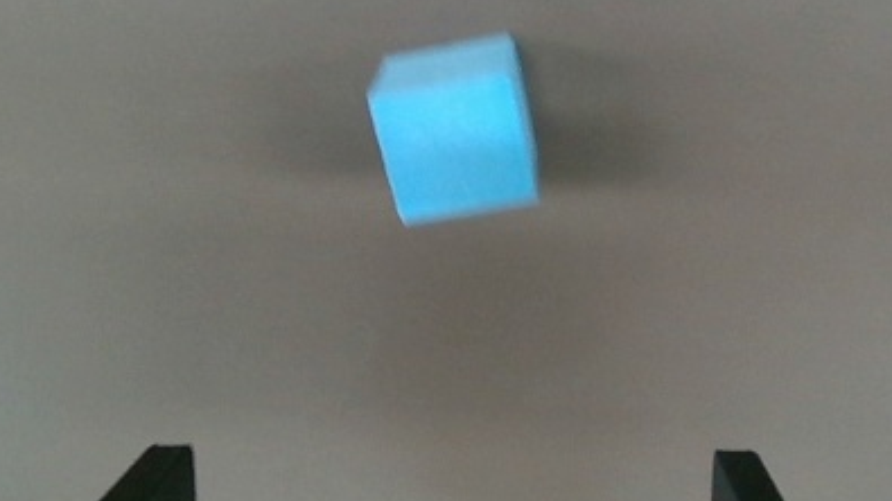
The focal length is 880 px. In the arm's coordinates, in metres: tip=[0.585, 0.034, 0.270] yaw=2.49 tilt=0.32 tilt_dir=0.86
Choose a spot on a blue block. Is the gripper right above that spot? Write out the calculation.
Blue block: pixel (455, 127)
Going straight down, the gripper lands at: (495, 72)
Error right in the image ≈ -0.018 m
Error up in the image ≈ -0.023 m
Image right, in the arm's axes = (cos(yaw), sin(yaw)) = (cos(2.49), sin(2.49)) = (-0.795, 0.606)
Image up, in the arm's axes = (-sin(yaw), cos(yaw)) = (-0.606, -0.795)
Move = error right × image right + error up × image up = -0.018 × (-0.795, 0.606) + (-0.023) × (-0.606, -0.795) = (0.028, 0.007) m
New position = tip + move = (0.585, 0.034) + (0.028, 0.007) = (0.613, 0.041) m
Length of the move = √(0.028² + 0.007²) = 0.029 m
Lined up (within 0.02 m)? 0.029 ≥ 0.02, so no
